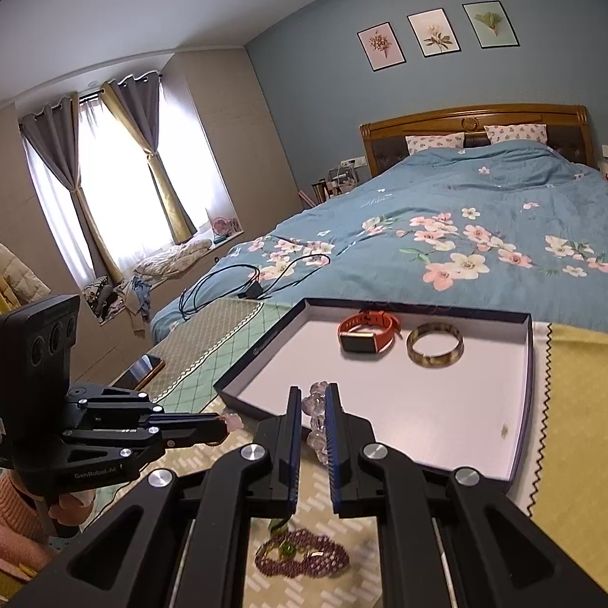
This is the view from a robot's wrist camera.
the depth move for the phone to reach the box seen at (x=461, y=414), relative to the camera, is closer
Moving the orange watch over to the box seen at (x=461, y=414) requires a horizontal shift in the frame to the right.
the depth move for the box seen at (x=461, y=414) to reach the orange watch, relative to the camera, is farther
